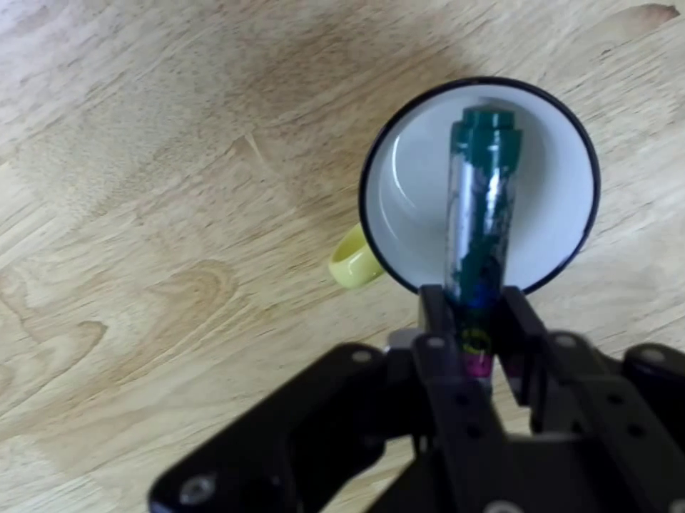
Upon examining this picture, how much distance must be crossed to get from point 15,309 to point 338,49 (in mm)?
263

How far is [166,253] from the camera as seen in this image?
0.33m

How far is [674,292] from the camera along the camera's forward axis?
306 millimetres

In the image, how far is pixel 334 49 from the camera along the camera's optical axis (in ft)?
0.89

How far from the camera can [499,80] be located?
189mm

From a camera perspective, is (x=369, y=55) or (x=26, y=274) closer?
(x=369, y=55)

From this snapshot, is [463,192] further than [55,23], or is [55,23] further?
[55,23]

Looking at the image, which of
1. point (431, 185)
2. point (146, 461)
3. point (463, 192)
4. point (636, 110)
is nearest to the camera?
point (463, 192)

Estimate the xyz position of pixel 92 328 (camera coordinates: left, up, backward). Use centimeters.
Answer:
(16.1, -4.7, -35.1)

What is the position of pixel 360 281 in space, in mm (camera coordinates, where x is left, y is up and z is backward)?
(-9, -12, -242)

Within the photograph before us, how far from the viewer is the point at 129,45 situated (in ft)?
0.93

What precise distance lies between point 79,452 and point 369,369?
0.36 meters

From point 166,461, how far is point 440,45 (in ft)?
1.10

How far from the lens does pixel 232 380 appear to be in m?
0.36

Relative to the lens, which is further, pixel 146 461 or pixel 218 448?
pixel 146 461

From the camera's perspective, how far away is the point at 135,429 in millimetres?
380

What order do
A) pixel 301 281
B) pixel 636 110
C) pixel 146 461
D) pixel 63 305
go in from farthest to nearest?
pixel 146 461
pixel 63 305
pixel 301 281
pixel 636 110

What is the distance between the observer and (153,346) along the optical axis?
35.2cm

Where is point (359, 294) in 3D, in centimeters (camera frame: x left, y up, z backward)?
(-1.1, -2.4, -32.5)

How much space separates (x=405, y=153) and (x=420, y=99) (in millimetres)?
23

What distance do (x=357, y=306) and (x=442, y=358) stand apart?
209 millimetres

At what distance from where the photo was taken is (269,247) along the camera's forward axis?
0.32m

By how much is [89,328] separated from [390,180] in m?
0.24
